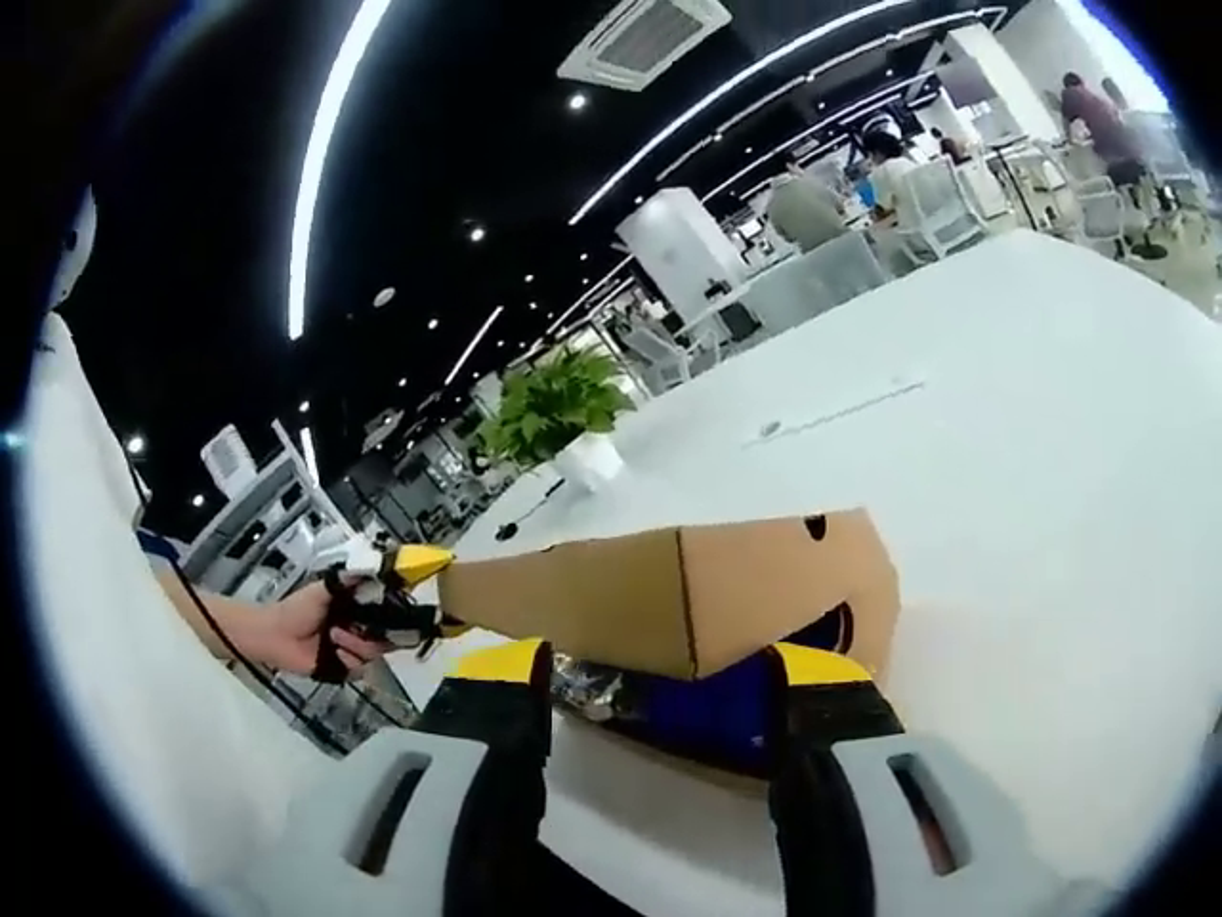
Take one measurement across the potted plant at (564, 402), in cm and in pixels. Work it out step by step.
Actual size ≈ 26.2 cm
Edge pixels: (547, 460), (581, 349)
Apparent size = √((581 - 547)² + (460 - 349)²) = 116 px
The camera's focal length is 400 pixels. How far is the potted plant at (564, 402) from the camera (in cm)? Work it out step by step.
Distance = focal length · actual size / apparent size = 400 · 26.2 / 116 = 90.3 cm
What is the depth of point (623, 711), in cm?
23.8
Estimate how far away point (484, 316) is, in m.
4.86
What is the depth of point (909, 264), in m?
1.95
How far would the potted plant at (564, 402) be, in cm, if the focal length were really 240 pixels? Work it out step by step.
Distance = focal length · actual size / apparent size = 240 · 26.2 / 116 = 54.2 cm
